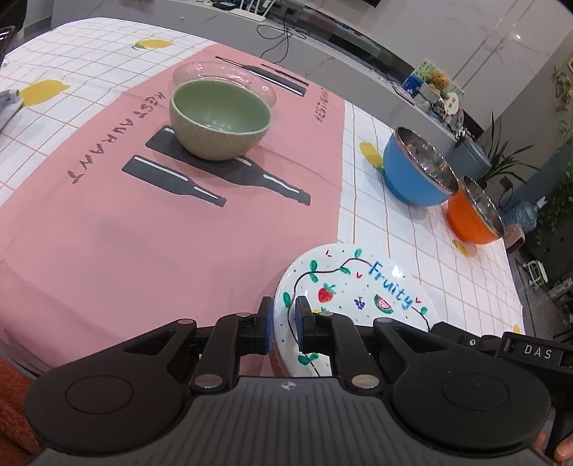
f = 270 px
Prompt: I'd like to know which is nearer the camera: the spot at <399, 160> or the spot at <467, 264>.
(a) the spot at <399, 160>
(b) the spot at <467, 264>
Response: a

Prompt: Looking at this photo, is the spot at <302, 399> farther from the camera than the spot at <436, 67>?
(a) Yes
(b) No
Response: b

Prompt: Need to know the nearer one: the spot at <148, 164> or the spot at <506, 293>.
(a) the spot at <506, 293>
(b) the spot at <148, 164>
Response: b

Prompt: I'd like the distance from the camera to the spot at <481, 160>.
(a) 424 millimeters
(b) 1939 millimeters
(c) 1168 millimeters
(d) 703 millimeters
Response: c

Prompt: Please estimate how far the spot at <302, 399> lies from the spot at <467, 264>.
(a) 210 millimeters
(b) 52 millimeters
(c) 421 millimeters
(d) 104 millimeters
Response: c

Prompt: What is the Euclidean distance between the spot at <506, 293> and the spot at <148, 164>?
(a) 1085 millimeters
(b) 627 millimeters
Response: b

